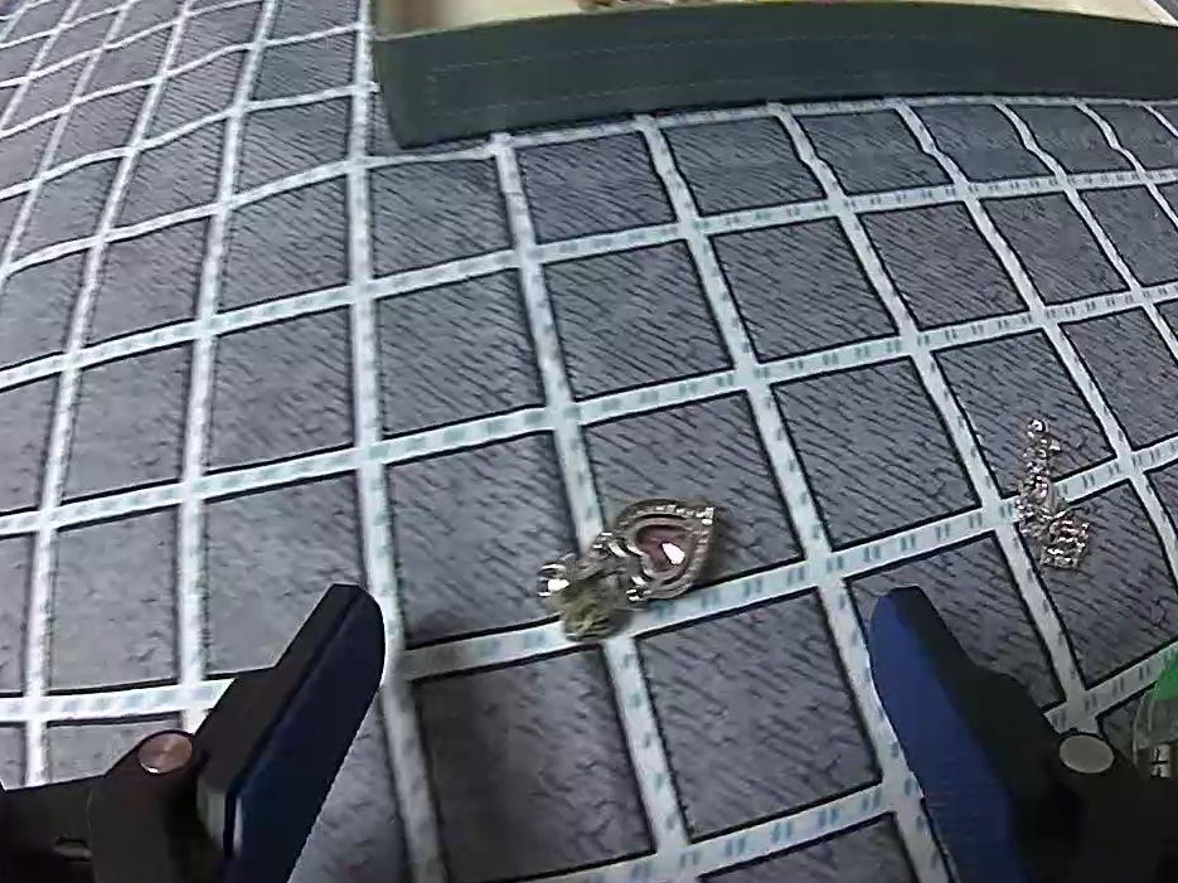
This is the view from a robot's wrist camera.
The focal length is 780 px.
<question>What is the camera-frame offset (left/right, up/down, forward/back) of the small silver charm at <1052, 500> relative to the grey checked cloth at <240, 412>? Report lengths in cm.</question>
<answer>right 17.2 / down 1.8 / back 0.8</answer>
<question>To reach where the silver heart pendant sits, must the grey tray at <781, 66> move closer to the camera or farther from the camera?</question>
<answer>closer</answer>
<question>Is the silver heart pendant skinnier than 3.9 centimeters?</question>
<answer>yes</answer>
<question>To get to the grey checked cloth at <240, 412> in this view, which way must the grey tray at <781, 66> slide, left or right?</question>
<answer>left</answer>
<question>On screen, must the grey checked cloth at <240, 412> move down or up to reach the grey tray at <781, 66>?</question>
<answer>up</answer>
<question>To put the grey checked cloth at <240, 412> where the silver heart pendant is, should it go right or left in the photo?</question>
<answer>right</answer>
